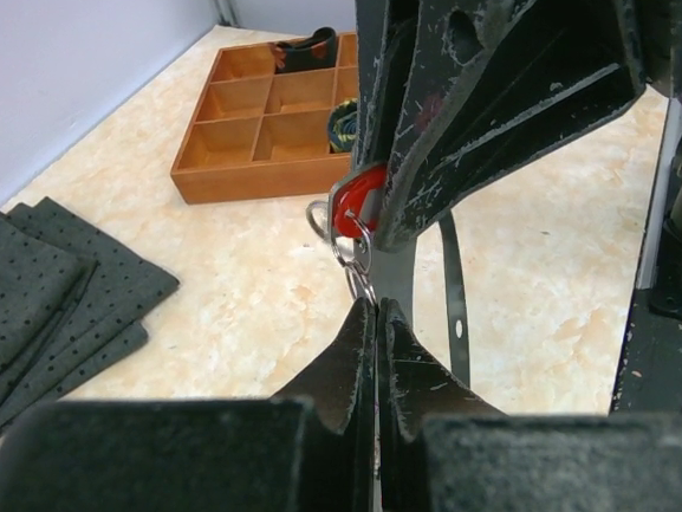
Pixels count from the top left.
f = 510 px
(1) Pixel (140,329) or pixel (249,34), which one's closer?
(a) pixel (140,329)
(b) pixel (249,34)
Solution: a
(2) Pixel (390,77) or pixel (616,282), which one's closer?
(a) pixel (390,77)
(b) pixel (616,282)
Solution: a
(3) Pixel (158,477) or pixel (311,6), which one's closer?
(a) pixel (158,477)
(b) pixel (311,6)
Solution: a
